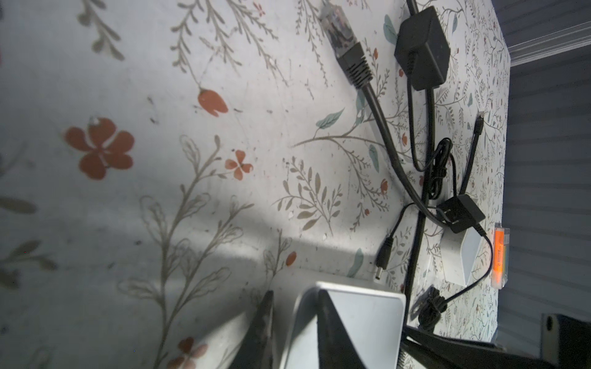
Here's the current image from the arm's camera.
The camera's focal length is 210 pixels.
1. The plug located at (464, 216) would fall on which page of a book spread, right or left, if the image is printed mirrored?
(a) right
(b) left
b
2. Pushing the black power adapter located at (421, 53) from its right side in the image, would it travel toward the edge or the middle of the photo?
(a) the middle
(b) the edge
a
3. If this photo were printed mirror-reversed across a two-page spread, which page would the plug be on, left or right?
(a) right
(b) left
b
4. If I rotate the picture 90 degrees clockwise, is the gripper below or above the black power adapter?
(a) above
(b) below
a
